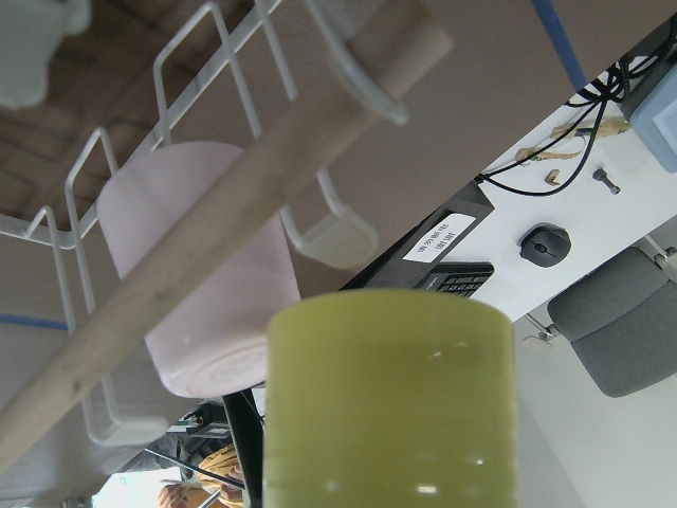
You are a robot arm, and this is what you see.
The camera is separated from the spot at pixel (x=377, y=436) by 109 mm.
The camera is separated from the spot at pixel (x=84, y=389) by 127 mm.
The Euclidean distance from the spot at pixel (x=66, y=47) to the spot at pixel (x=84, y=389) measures 174 mm.
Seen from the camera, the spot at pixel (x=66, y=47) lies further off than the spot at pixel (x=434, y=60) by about 141 mm.
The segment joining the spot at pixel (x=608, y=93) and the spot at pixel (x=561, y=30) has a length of 152 mm.
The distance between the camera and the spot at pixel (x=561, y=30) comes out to 326 mm.
